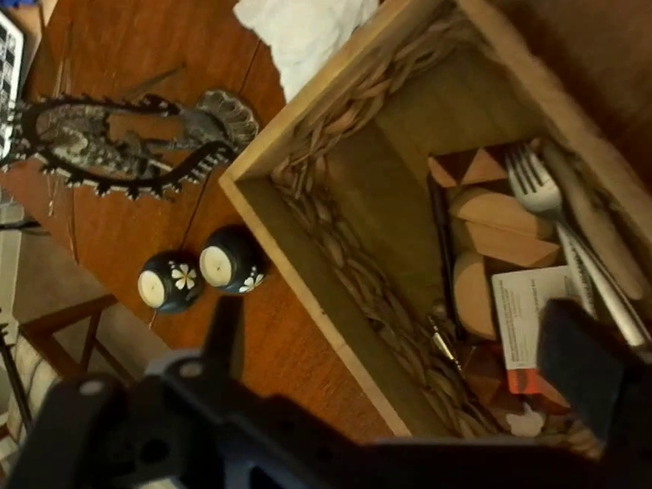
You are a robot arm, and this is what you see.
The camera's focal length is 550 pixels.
### Which is closer: the silver fork at pixel (x=541, y=198), pixel (x=172, y=366)?
Pixel (x=172, y=366).

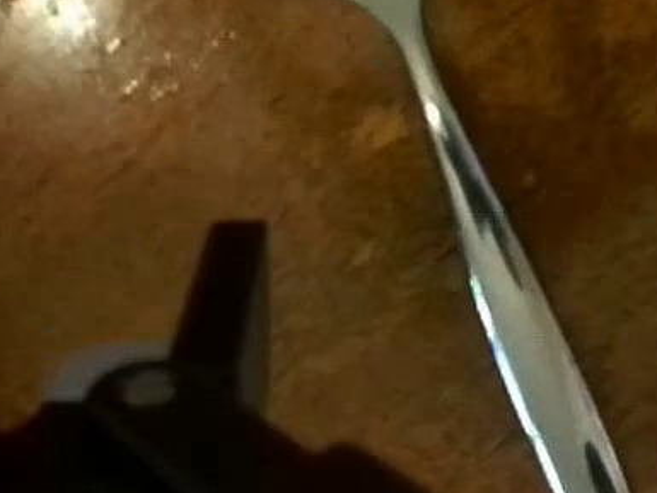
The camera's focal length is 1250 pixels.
### Which is closer: the silver fork at pixel (x=485, y=214), pixel (x=122, y=437)?
Pixel (x=122, y=437).

